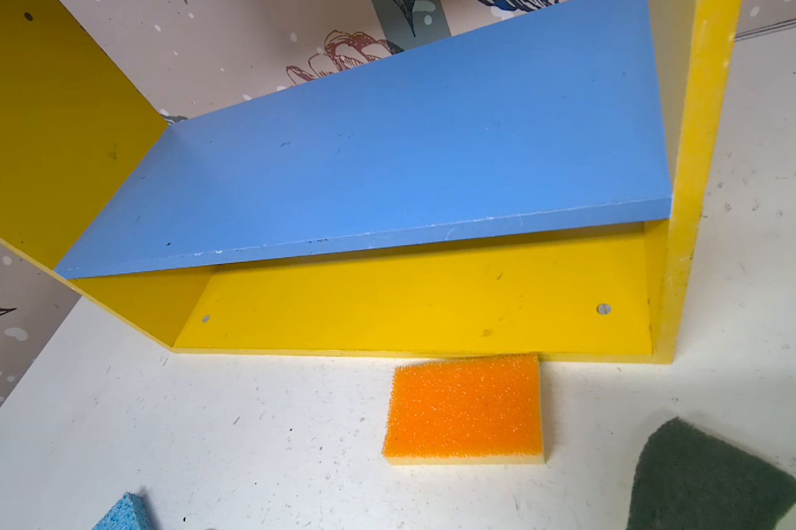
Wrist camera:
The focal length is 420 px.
What's the camera's distance to the orange-topped rectangular sponge (millimetres)? Number only.

299

The orange-topped rectangular sponge width (millimetres)? Number only.

72

What is the real-world size of the orange-topped rectangular sponge at its longest (millimetres)? Number only.

114

